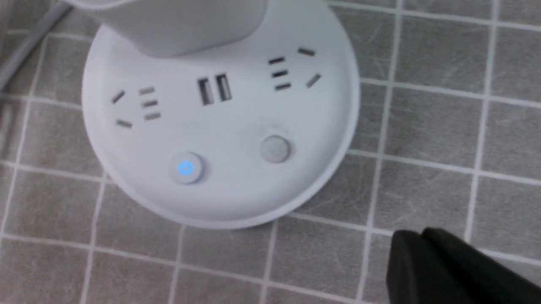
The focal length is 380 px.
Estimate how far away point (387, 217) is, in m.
0.195
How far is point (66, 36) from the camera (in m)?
0.209
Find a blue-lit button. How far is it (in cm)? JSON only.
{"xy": [186, 168], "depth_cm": 17.3}
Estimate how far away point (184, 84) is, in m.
0.178
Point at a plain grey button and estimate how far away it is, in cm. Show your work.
Pixel: (274, 148)
Endpoints: (260, 149), (290, 149)
Apparent span = 290 - 260 = 30 px
Real span ≈ 1.3 cm
Distance = focal length · real span / apparent span = 380 · 1.3 / 30 = 16.5 cm
